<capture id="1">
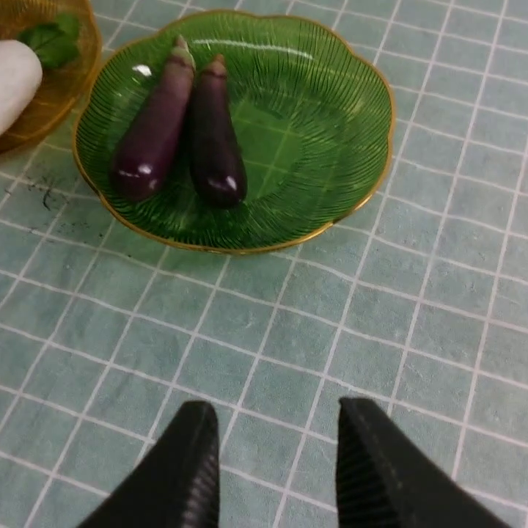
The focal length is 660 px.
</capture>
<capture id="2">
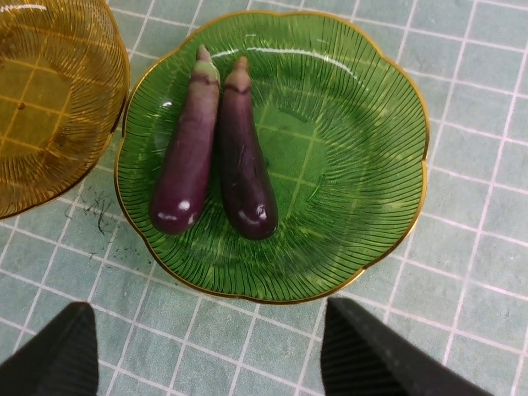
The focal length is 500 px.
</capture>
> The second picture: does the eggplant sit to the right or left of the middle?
Left.
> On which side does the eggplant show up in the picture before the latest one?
Left.
